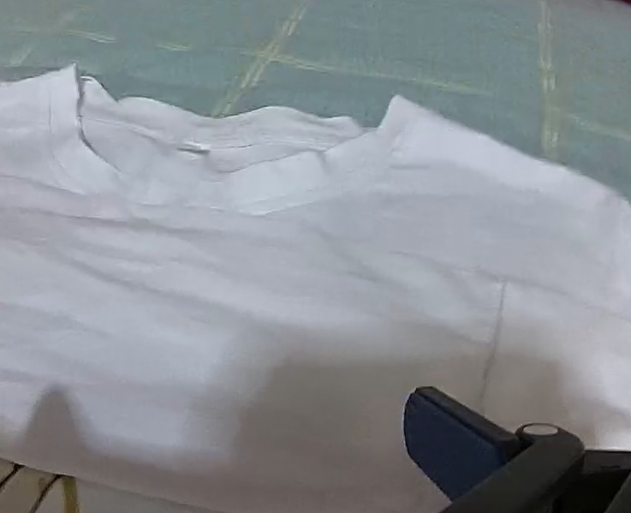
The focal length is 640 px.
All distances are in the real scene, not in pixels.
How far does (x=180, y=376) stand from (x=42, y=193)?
11.9 centimetres

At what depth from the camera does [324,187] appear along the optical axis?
0.827 feet

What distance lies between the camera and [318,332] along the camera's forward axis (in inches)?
7.89

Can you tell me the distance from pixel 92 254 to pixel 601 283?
0.619 feet

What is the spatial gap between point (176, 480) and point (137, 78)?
0.793 feet

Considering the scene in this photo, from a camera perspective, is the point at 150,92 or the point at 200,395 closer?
the point at 200,395

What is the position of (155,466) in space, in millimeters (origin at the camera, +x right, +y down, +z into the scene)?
(-42, 57, 163)

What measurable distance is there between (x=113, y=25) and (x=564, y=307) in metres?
0.33

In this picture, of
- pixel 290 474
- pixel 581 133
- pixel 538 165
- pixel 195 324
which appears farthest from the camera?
pixel 581 133

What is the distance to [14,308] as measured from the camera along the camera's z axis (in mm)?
203

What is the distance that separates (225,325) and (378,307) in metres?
0.05

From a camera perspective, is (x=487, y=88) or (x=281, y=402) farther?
(x=487, y=88)

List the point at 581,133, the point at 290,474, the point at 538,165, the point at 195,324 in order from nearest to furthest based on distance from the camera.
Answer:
1. the point at 290,474
2. the point at 195,324
3. the point at 538,165
4. the point at 581,133

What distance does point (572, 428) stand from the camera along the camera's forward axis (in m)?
0.18

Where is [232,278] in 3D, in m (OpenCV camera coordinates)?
(-0.028, 0.008, 0.216)

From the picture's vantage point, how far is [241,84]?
1.076 feet

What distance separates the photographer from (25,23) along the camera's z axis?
0.40m

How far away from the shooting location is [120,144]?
10.85 inches

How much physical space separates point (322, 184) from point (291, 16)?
7.24 inches

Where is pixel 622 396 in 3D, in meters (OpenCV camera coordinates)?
(0.101, 0.044, 0.188)

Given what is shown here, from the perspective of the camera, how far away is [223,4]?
406 millimetres

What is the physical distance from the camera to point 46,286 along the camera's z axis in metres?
0.21
